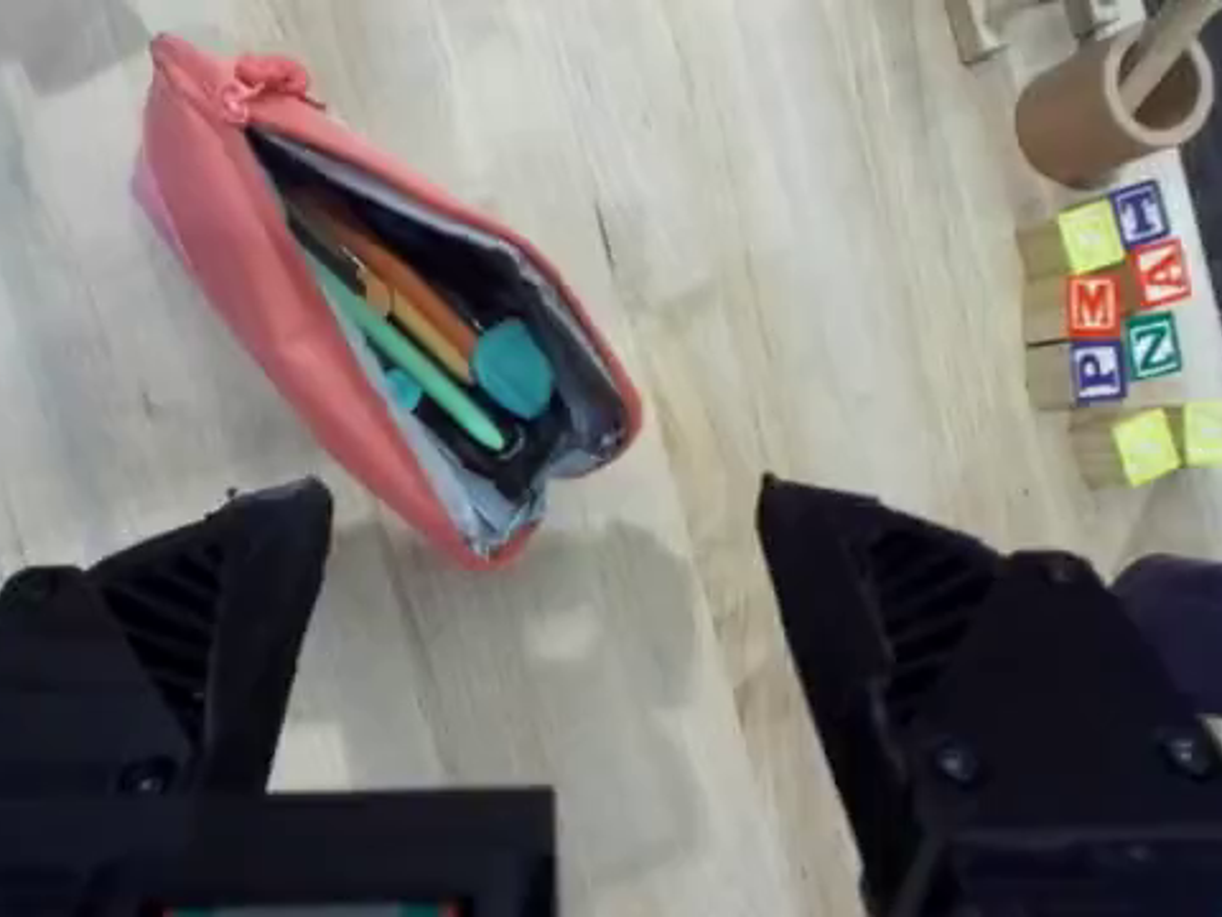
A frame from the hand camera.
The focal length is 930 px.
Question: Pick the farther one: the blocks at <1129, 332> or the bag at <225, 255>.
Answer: The blocks

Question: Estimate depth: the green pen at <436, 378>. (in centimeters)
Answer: 37.3 cm

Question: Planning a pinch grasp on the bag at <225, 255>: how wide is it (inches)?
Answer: 3.6 in

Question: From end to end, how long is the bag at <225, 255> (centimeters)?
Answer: 20.9 cm

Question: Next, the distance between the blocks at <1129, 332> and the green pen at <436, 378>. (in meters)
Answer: 0.331 m

